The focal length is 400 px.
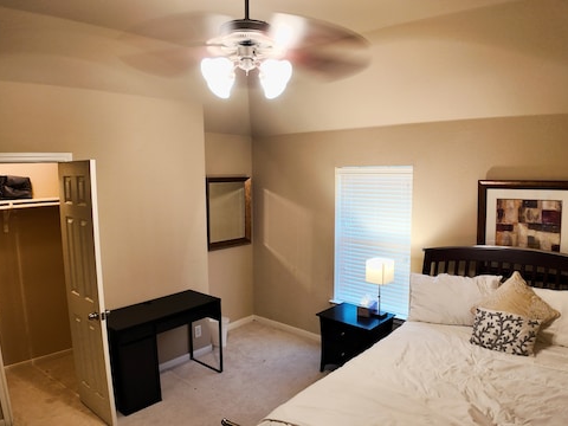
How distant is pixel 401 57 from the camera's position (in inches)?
118

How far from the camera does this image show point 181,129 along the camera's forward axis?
4.04 metres

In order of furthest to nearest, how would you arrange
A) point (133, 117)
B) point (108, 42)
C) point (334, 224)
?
point (334, 224), point (133, 117), point (108, 42)

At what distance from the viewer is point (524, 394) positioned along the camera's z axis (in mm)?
2139

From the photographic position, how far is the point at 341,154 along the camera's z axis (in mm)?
4228

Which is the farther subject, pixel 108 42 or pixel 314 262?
pixel 314 262

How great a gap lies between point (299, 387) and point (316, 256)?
1.46 metres

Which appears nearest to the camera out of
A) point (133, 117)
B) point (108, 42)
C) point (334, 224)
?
point (108, 42)

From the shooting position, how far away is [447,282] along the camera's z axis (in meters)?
3.17

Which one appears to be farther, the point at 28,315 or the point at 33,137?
the point at 28,315

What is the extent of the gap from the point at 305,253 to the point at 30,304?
9.64 ft

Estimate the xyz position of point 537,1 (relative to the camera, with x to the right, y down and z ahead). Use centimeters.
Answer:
(149, -124, 229)

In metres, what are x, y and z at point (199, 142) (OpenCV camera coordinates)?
(-0.88, -0.74, 4.20)

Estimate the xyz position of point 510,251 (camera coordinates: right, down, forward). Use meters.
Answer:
(1.81, 0.31, 3.12)

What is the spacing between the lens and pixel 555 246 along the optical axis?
3.01 m

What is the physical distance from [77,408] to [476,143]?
13.1 ft

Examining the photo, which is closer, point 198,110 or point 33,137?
point 33,137

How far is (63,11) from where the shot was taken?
2468 mm

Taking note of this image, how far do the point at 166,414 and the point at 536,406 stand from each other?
8.76 feet

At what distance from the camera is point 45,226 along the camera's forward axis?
423 centimetres

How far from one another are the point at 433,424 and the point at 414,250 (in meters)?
2.08

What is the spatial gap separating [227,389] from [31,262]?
7.91 ft

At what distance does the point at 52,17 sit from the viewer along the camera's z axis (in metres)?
2.55
